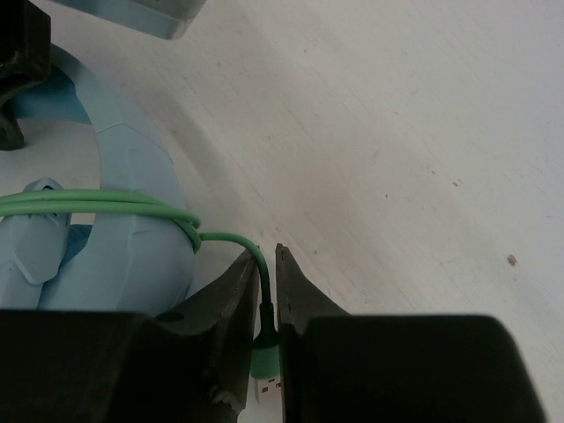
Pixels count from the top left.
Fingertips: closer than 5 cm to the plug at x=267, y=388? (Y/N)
N.

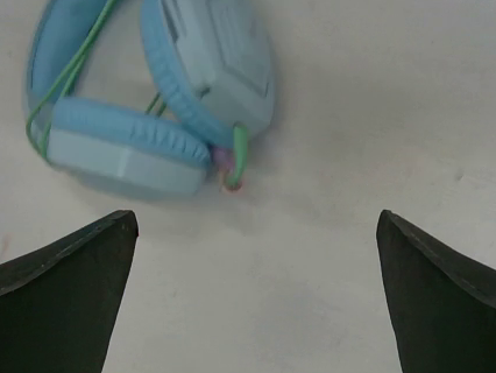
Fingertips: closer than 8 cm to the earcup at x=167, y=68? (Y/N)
N.

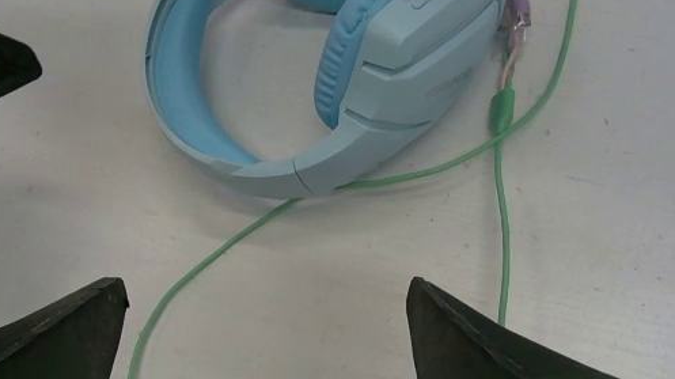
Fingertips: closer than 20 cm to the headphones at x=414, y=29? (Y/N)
Y.

